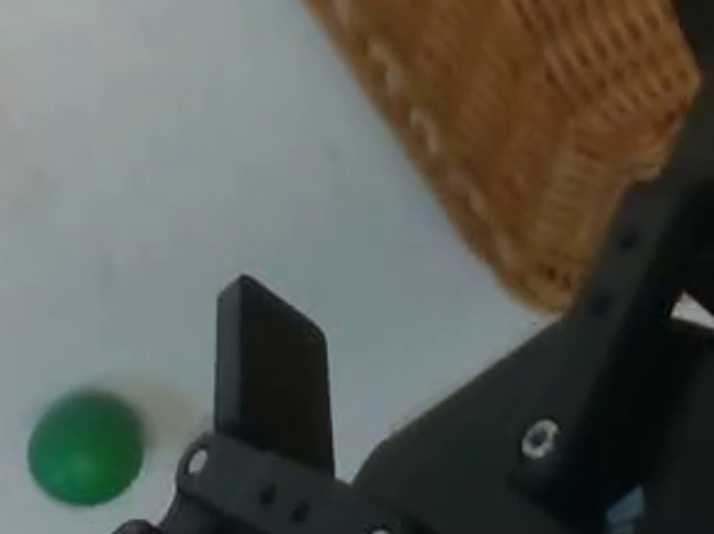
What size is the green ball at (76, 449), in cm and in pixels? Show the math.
Actual size ≈ 4.3 cm
Edges: (30, 449), (144, 449)
Size in pixels = 144 − 30 = 114 px
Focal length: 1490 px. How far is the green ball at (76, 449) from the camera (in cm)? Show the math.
Depth = focal length × actual size ÷ size in pixels = 1490 × 4.3 ÷ 114 = 56.2 cm
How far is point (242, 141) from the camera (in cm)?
48.8
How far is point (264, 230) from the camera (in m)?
0.516
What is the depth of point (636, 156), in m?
0.457
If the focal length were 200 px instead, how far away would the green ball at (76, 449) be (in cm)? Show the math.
Depth = focal length × actual size ÷ size in pixels = 200 × 4.3 ÷ 114 = 7.5 cm
